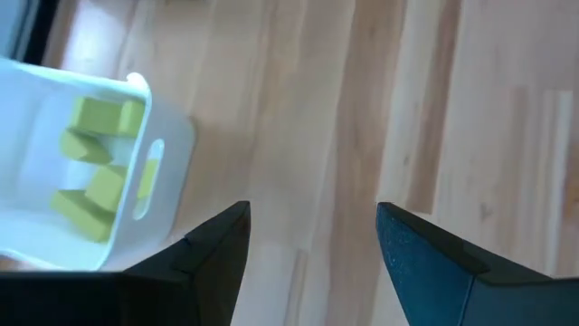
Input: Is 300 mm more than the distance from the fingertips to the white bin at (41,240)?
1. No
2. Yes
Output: 2. Yes
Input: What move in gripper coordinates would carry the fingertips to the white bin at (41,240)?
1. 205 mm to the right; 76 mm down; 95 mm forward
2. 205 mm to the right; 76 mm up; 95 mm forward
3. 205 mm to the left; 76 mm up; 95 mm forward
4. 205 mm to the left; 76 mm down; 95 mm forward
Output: 4. 205 mm to the left; 76 mm down; 95 mm forward
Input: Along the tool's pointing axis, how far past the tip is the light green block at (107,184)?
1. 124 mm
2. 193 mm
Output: 1. 124 mm
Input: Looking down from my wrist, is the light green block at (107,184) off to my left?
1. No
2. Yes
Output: 2. Yes
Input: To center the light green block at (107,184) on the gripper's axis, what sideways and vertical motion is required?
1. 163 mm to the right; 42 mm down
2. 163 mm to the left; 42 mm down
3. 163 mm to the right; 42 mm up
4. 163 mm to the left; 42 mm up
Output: 2. 163 mm to the left; 42 mm down
